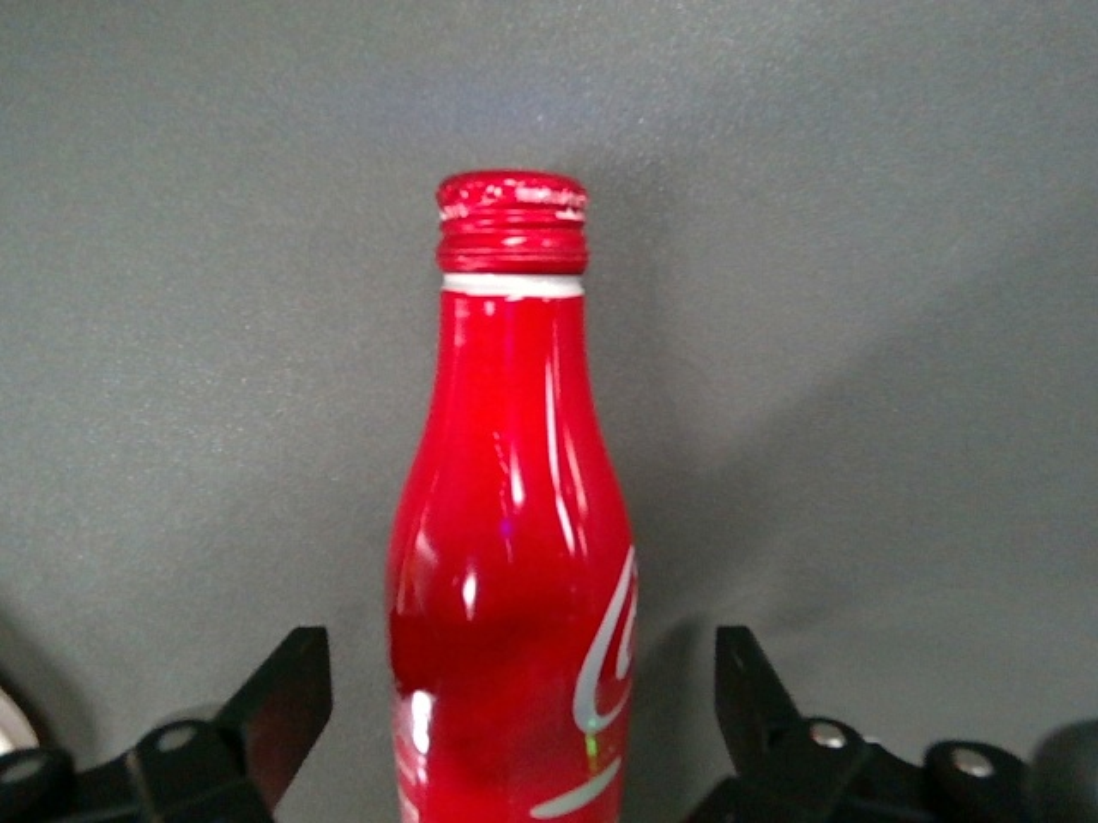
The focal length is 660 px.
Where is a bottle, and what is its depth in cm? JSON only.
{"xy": [512, 566], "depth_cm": 11.8}
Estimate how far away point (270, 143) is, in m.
0.145
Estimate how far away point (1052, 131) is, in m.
0.142
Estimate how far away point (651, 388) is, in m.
0.154
